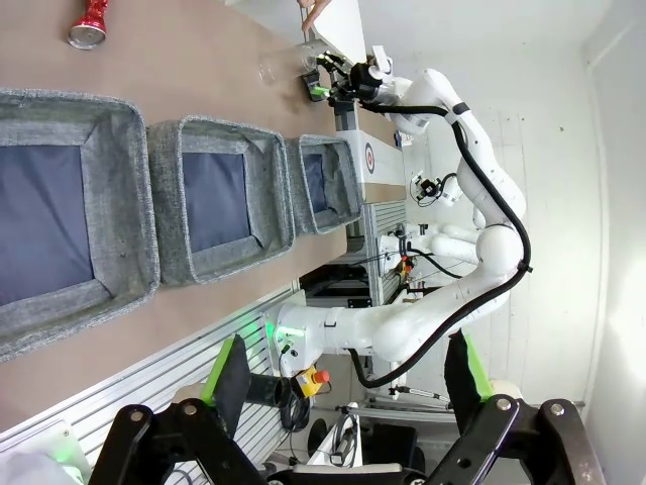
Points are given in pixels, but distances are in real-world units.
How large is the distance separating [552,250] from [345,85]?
10.466ft

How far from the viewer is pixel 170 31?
1.570 ft

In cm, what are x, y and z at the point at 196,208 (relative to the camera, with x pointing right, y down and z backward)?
(-20.2, -6.2, -54.7)

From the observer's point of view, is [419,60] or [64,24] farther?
[419,60]

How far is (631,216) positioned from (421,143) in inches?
83.42

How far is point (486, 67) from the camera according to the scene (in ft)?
9.88

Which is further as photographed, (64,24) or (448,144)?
(448,144)

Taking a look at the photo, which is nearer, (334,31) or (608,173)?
(334,31)

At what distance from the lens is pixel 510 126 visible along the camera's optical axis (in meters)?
3.06

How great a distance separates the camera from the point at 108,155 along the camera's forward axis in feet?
1.24

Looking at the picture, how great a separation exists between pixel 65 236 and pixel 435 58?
3.69m

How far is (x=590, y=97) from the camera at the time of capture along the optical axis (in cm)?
264.2

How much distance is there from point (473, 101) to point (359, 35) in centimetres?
216.4

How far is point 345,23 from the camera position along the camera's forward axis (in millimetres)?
1301

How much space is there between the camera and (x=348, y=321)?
0.94 metres

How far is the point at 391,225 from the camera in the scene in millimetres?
2411

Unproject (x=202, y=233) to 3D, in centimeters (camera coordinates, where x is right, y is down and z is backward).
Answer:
(-19.5, -2.3, -55.8)

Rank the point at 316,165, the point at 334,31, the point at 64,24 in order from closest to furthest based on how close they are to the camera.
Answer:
1. the point at 64,24
2. the point at 316,165
3. the point at 334,31

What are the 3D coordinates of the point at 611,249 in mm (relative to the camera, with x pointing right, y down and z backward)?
(2714, 5, -2733)

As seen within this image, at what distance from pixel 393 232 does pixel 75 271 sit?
2135 mm

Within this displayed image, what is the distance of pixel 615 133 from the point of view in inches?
91.86

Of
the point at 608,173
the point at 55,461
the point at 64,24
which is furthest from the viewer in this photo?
the point at 608,173

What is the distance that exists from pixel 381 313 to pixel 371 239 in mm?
1162
